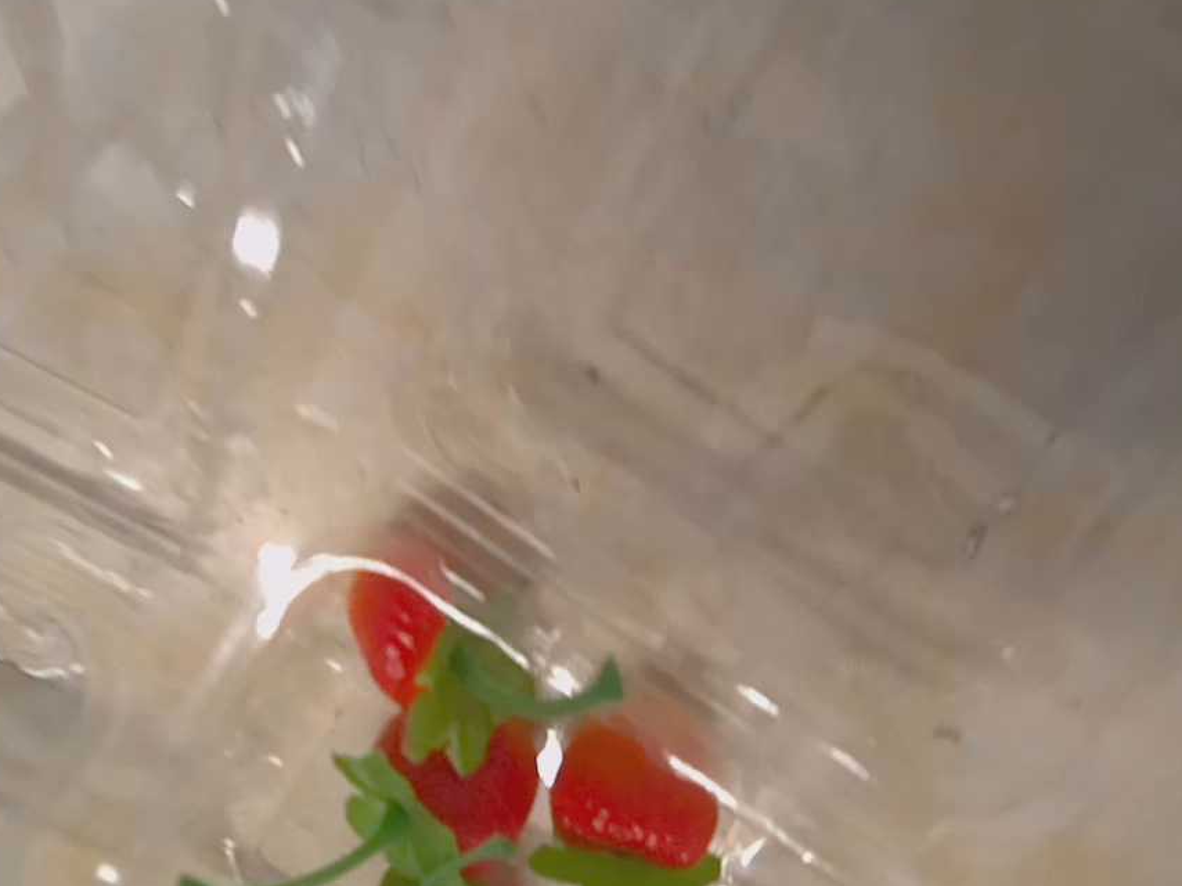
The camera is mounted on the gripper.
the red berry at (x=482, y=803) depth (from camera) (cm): 14.0
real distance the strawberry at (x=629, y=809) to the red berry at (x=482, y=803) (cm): 2.2
